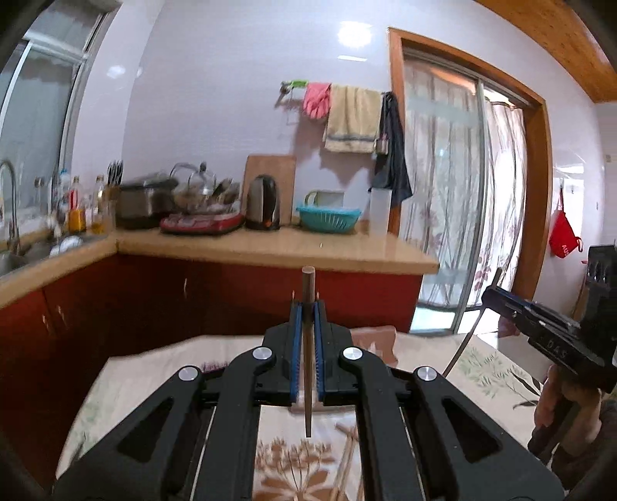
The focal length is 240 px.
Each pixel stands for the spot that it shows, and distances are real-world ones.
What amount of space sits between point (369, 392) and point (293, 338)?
0.040 m

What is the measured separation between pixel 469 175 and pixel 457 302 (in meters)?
0.921

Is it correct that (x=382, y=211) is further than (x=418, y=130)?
No

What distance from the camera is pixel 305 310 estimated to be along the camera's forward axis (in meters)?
0.118

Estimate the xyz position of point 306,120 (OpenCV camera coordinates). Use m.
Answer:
(-0.009, -0.664, 1.098)

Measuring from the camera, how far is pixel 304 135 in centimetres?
111.9

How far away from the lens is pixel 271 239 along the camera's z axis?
0.830m

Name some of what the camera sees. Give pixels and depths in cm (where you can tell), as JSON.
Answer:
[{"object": "tablecloth", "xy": [135, 374], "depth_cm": 35.0}, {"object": "dark chopstick", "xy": [308, 389]}, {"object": "pink perforated basket", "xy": [380, 343], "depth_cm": 38.6}]

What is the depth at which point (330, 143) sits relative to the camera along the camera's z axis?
106.7cm

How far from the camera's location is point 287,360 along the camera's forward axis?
79 mm

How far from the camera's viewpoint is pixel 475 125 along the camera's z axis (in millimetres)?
1215

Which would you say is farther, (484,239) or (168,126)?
(484,239)

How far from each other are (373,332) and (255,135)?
3.651 feet

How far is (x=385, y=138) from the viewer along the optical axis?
1014 mm

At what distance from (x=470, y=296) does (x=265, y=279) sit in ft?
5.142

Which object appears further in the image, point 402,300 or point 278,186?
point 278,186

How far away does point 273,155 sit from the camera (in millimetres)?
1132

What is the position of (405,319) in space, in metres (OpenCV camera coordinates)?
(0.327, 0.238, 0.731)
